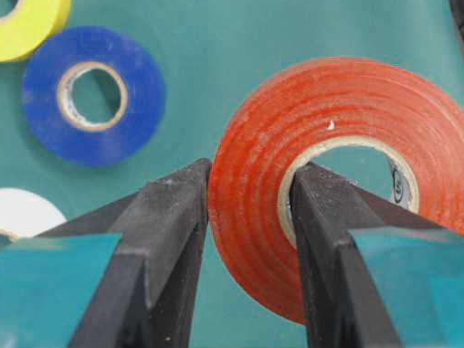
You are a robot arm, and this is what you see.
**Judging by the image, how wide do you think the blue tape @ [84, 43] is?**
~7.6 cm

**Estimate the camera's range to the blue tape @ [84, 43].**
~31.1 cm

**Find the distance between the yellow roll @ [7, 38] and the camera.**
~31.0 cm

